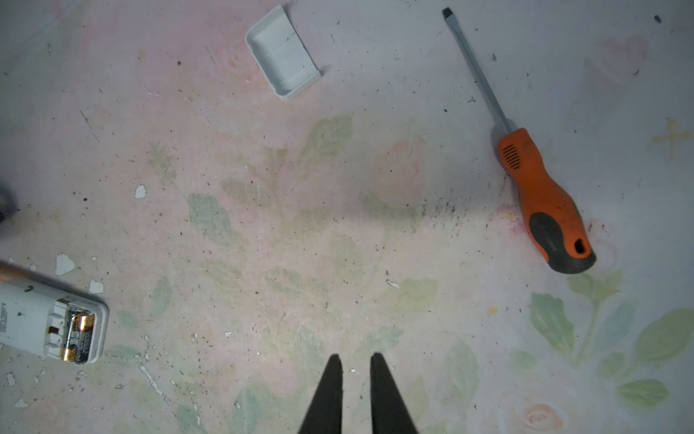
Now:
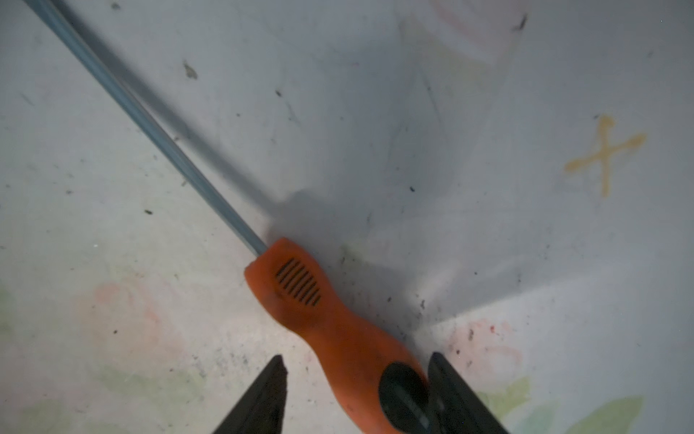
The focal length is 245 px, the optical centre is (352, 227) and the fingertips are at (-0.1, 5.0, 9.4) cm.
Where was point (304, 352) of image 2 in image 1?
[489, 213]
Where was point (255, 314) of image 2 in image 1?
[473, 180]
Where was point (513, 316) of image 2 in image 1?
[616, 221]
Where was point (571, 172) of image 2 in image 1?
[654, 142]
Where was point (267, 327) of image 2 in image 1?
[475, 190]
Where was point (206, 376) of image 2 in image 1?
[425, 215]
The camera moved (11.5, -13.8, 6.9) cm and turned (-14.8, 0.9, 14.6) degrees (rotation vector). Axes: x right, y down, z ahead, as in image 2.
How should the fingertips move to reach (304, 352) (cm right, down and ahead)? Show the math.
Match in image 1: (489, 213)
Lens distortion: small
Corrected for the turn = (489, 213) rotated by (14.8, -0.9, -14.6) degrees = (477, 111)
Parallax in y = 111 - 352 = -241 px
Pixels from centre = 111 - 227 = -116 px
Depth = (focal length * move down - pixels from centre * move ahead) / parallax = (245 * (-13.8) - (-116) * 6.9) / (-241) = (-3381 - (-800.4)) / (-241) = -2580.6 / (-241) = 10.7 cm
Right of the camera: about -2.1 cm
Down from the camera: about 5.1 cm
Offset = (right, down, depth) - fingertips = (-2.1, 5.1, 10.7) - (-0.1, 5.0, 9.4) = (-2.0, 0.1, 1.3) cm
Between the fingers? maybe
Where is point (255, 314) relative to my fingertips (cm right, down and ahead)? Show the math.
Match in image 1: (473, 180)
Lens distortion: small
Corrected for the turn = (473, 180) rotated by (14.8, -0.9, -14.6) degrees = (455, 78)
Parallax in y = 78 - 314 = -236 px
Pixels from centre = 78 - 227 = -149 px
Depth = (focal length * move down - pixels from centre * move ahead) / parallax = (245 * (-13.8) - (-149) * 6.9) / (-236) = (-3381 - (-1028.1)) / (-236) = -2352.9 / (-236) = 10.0 cm
Right of the camera: about -4.0 cm
Down from the camera: about 3.3 cm
Offset = (right, down, depth) - fingertips = (-4.0, 3.3, 10.0) - (-0.1, 5.0, 9.4) = (-3.9, -1.7, 0.6) cm
Between the fingers? maybe
